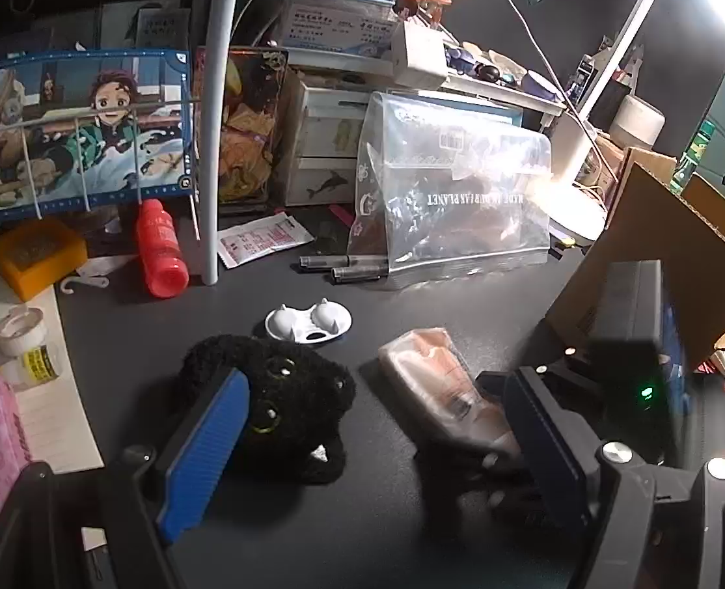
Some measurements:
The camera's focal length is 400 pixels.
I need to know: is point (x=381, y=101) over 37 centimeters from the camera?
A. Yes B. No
B. No

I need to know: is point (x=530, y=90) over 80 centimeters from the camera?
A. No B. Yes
A. No

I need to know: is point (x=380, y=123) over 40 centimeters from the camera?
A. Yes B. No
B. No

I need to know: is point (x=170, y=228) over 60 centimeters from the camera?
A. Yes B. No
B. No

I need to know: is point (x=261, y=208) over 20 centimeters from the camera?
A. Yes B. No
A. Yes

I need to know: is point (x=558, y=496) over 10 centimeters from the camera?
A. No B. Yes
A. No

